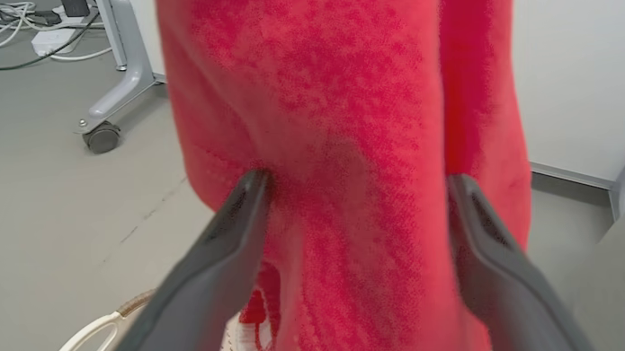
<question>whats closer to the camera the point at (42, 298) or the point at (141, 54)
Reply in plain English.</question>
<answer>The point at (42, 298), it seems.</answer>
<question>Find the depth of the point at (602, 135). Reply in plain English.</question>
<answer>Somewhere near 63.5cm.</answer>
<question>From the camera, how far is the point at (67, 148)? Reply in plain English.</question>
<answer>It's roughly 89.7cm from the lens.</answer>
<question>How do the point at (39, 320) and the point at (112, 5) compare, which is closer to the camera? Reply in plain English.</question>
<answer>The point at (39, 320) is closer to the camera.</answer>
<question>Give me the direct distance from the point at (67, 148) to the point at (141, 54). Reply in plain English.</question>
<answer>Approximately 23.3cm.</answer>
